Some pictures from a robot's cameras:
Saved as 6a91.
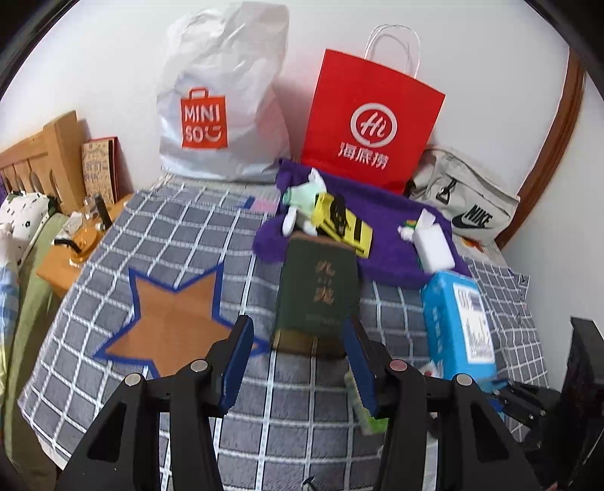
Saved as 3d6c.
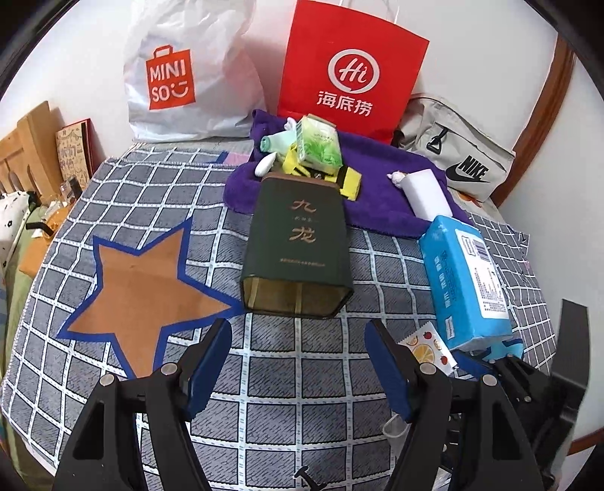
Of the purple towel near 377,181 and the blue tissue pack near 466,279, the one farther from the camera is the purple towel.
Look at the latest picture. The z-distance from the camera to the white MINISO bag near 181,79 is 21.4 cm.
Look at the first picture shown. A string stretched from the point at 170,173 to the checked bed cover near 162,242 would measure 18.4 cm.
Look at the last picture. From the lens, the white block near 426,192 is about 28.1 cm away.
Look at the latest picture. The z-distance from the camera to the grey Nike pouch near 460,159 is 36.4 cm.
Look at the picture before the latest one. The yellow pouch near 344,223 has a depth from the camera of 33.5 cm.
